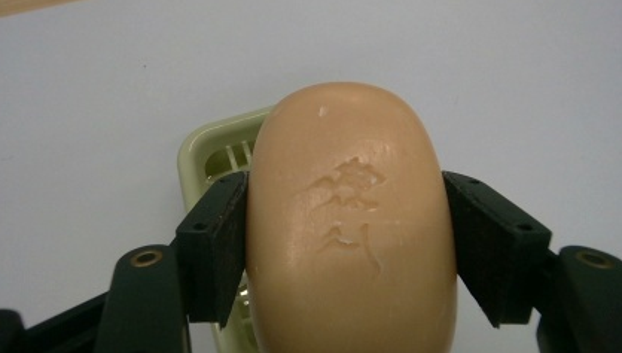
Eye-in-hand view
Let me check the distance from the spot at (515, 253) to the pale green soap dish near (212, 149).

14.0 cm

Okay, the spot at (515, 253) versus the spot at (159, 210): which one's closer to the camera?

the spot at (515, 253)

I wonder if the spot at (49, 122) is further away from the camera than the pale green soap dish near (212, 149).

yes

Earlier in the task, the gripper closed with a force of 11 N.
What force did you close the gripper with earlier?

I closed the gripper with a force of 11 N.

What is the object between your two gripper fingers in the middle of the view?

It looks like a bar of soap with worn markings pressed into it.

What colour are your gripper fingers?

My gripper fingers are black.

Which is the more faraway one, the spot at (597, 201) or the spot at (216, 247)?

the spot at (597, 201)

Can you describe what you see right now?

My two black gripper fingers are on either side of a rounded, peach-coloured bar of soap, with a slatted pale green dish partly hidden behind it on a pale surface.

